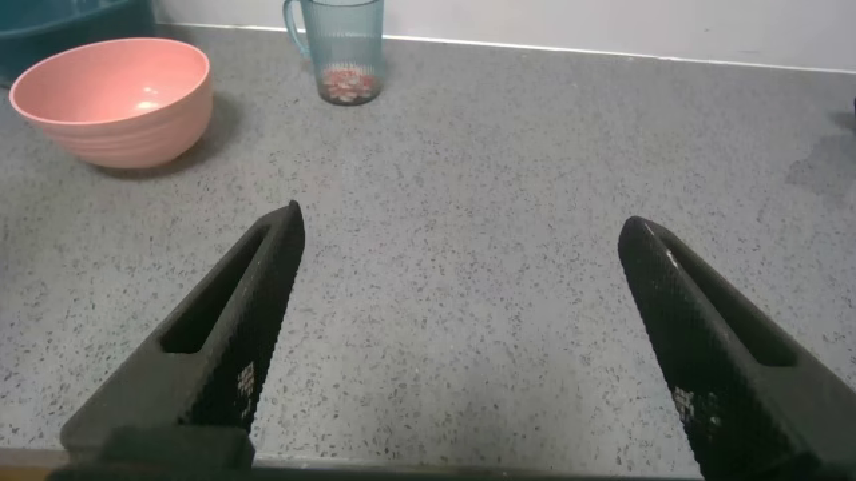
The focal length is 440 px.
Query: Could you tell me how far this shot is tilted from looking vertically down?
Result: 44 degrees
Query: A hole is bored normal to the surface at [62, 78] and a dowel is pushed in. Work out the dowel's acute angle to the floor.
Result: 28 degrees
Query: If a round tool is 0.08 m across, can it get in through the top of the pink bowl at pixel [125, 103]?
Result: yes
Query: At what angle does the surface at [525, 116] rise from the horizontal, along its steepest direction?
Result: 0 degrees
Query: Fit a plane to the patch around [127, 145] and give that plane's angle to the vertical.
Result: 18 degrees
